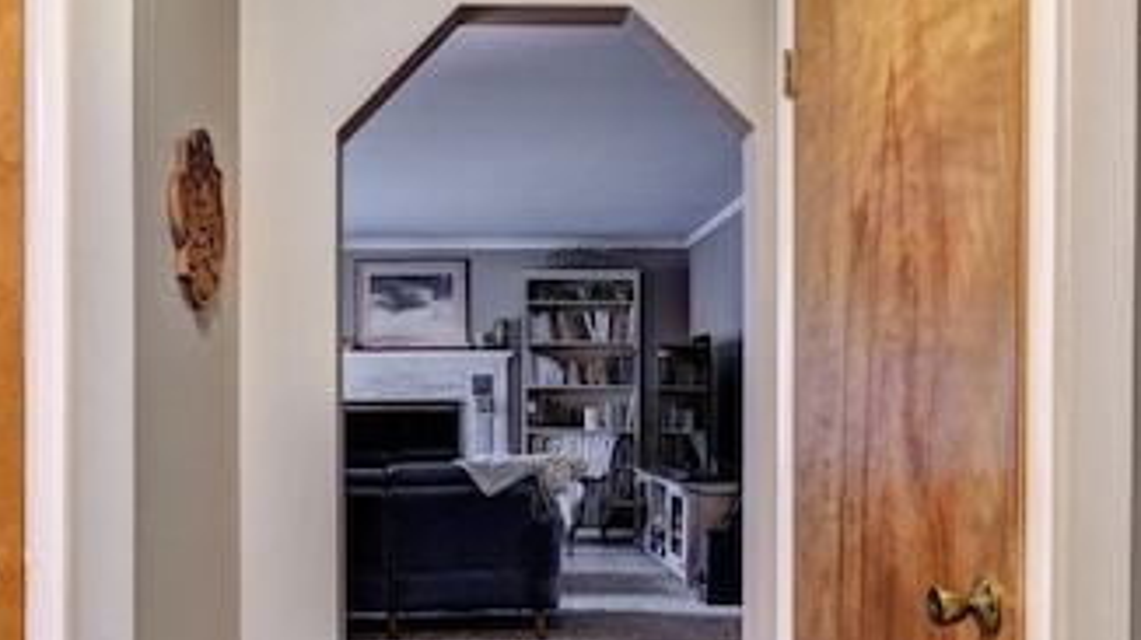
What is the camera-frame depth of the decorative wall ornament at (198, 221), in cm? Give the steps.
Edges: (190, 130), (207, 310)
Actual size parallel to the image plane ~ 31.5 cm
Size in the image = sqrt((207 - 190)**2 + (310 - 130)**2) = 181 px
Focal length ~ 1010 px
Distance from the camera = focal length * actual size / size in the image = 1010 * 31.5 / 181 = 175.8 cm
